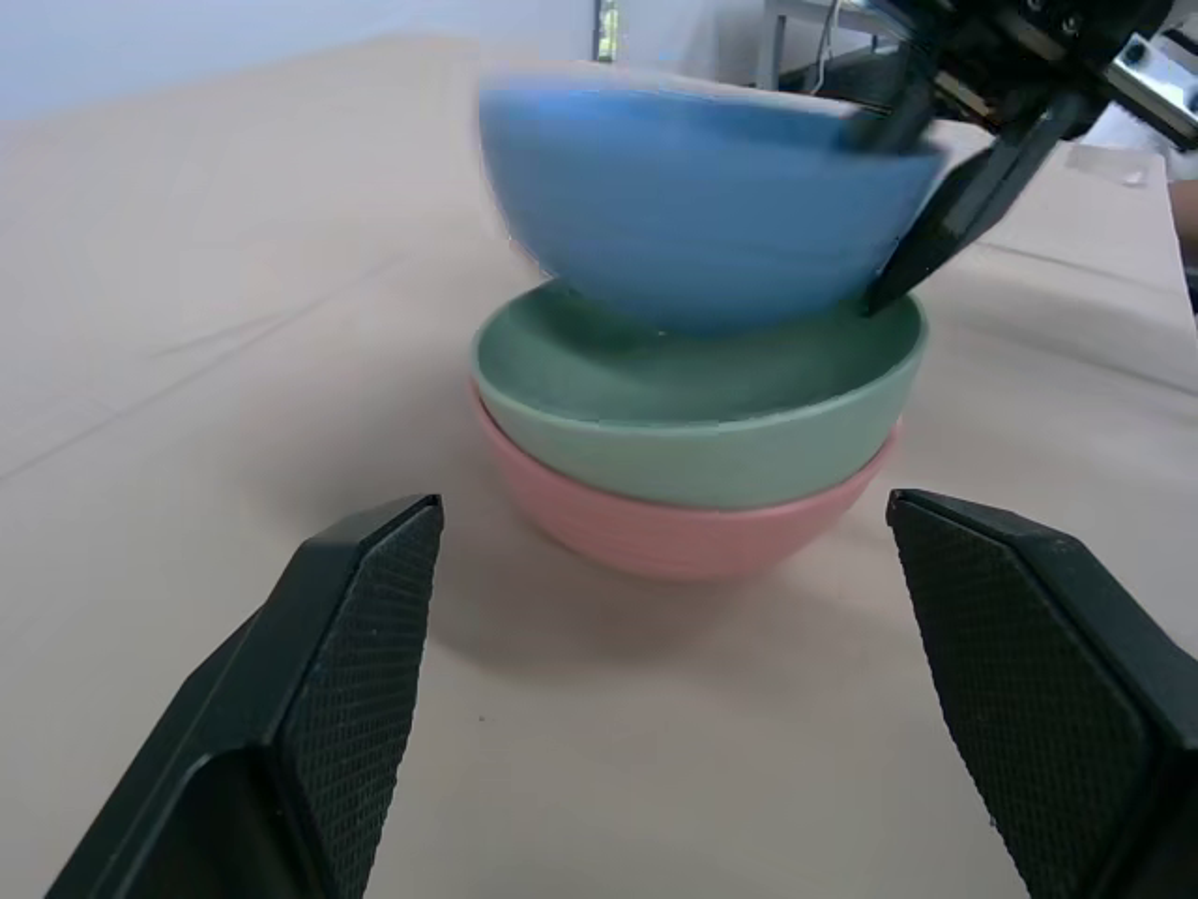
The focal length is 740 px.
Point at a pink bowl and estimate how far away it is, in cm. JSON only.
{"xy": [629, 534], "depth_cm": 18.7}
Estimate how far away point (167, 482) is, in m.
0.256
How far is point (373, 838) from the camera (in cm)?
7.3
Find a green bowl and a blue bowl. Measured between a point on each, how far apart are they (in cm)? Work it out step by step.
Green bowl: pixel (759, 420), depth ~ 16.3 cm
Blue bowl: pixel (745, 253), depth ~ 18.7 cm
Difference in the image plane ~ 4.3 cm
Depth difference = 18.7 - 16.3 = 2.4 cm
Total distance = sqrt(difference in the image plane**2 + depth difference**2) = sqrt(4.3**2 + 2.4**2) = 4.9 cm
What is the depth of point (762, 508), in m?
0.179
